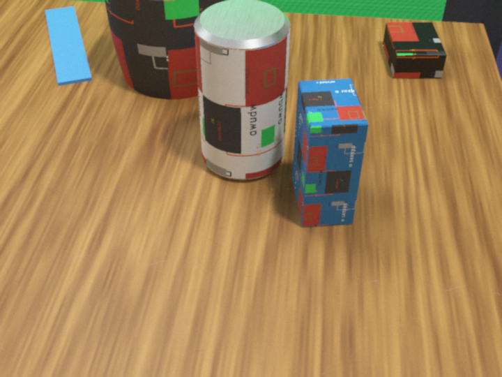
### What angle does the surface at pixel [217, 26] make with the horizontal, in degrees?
0°

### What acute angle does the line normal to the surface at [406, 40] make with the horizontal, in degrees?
90°

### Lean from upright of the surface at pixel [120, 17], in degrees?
1°

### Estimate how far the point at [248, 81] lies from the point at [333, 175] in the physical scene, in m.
0.09 metres

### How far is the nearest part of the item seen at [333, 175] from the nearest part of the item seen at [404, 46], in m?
0.15 metres

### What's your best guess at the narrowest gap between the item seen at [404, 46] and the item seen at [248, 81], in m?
0.15 metres

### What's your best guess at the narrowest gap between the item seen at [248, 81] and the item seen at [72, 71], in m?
0.15 metres

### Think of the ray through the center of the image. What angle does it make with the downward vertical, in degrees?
47°

